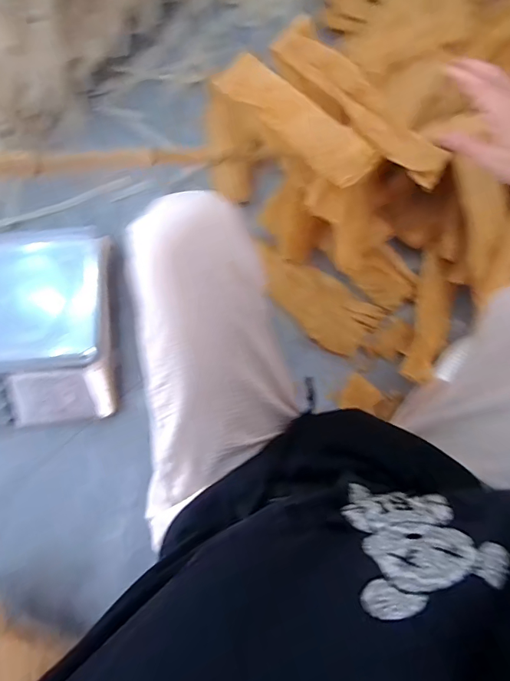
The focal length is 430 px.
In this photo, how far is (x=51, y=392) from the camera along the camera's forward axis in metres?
0.746

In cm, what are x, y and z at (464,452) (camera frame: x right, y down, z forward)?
(21.3, 11.2, 44.8)

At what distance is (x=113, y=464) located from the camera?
811 millimetres

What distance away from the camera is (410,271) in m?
0.775

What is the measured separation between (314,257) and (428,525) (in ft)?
1.958

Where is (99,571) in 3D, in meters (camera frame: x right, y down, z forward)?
(-0.266, 0.391, 0.776)

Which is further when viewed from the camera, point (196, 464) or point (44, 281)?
point (44, 281)

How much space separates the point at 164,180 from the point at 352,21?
51.0 centimetres

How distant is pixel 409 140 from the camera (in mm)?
661

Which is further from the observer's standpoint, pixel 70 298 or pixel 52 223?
pixel 52 223

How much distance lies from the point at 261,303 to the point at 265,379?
8.0 cm

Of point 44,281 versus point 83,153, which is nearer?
point 44,281

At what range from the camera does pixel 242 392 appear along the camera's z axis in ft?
1.405

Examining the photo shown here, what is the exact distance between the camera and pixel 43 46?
0.745 m

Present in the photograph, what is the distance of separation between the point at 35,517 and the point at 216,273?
0.632 metres

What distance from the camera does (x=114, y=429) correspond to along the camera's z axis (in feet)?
2.675

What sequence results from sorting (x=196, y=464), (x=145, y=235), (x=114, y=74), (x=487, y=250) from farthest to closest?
1. (x=114, y=74)
2. (x=487, y=250)
3. (x=196, y=464)
4. (x=145, y=235)

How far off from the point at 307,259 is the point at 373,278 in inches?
4.99

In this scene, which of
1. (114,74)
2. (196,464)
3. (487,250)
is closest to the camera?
(196,464)

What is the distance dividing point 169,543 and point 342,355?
0.445 meters

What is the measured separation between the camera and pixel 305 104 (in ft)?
1.992

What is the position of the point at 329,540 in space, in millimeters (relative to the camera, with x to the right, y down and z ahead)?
(41, 108, 245)

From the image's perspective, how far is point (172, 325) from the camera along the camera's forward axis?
0.394 meters
